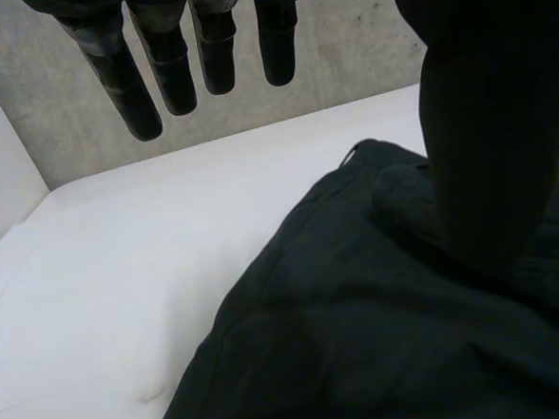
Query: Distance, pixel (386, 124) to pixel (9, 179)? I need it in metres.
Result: 0.618 m
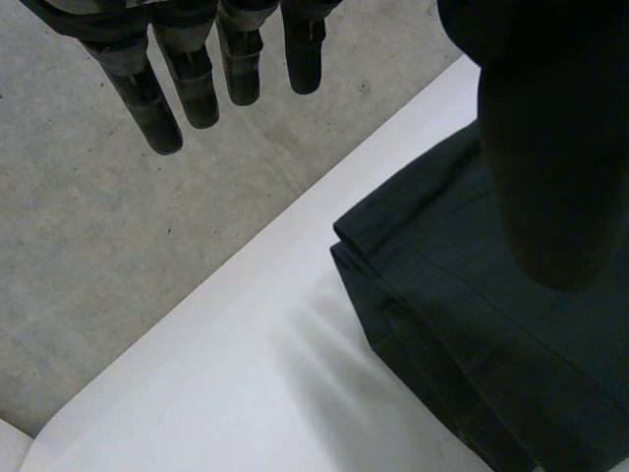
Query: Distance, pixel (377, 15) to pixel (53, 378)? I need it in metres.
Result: 0.809 m
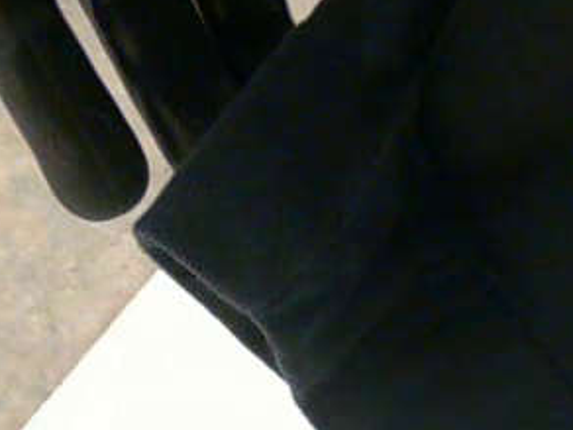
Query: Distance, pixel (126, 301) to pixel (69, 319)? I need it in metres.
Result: 0.045 m
